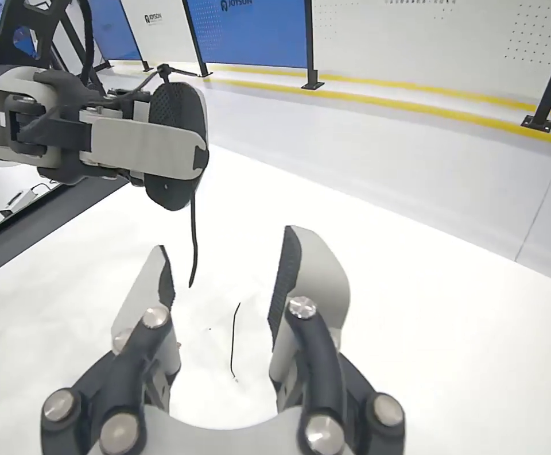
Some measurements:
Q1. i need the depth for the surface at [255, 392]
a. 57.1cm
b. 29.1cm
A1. b.

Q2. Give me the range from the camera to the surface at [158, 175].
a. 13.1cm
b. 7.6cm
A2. a.

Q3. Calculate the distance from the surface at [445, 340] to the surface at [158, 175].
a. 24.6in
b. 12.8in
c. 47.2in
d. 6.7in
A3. b.

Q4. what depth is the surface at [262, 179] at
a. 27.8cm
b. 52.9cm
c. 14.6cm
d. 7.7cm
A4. b.

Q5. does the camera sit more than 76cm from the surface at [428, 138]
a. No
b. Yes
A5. b.

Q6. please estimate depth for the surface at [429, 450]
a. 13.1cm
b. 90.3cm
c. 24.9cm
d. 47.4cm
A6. c.

